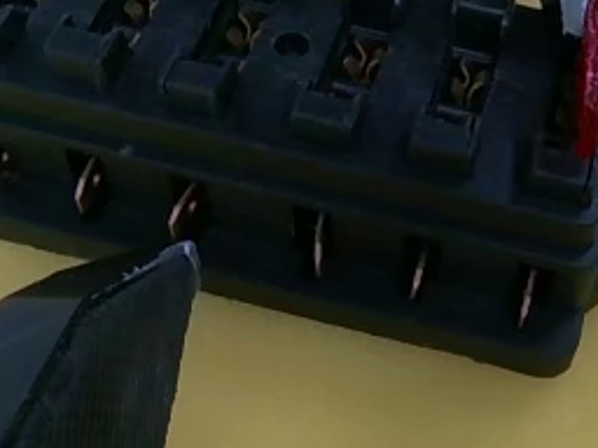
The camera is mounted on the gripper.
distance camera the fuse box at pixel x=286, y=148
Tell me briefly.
Somewhere near 4.6 inches.
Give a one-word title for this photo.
Contacts
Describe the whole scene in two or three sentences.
A black plastic block with rows of slots and copper-coloured metal contacts sits on a yellowish surface. A dark, pointed gripper finger reaches in from the lower left, with its tip close to the block's edge. Something red shows at the upper right edge.
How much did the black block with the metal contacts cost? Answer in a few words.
Can't tell from the photo.
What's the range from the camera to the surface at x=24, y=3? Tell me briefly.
Its depth is about 5.2 inches.
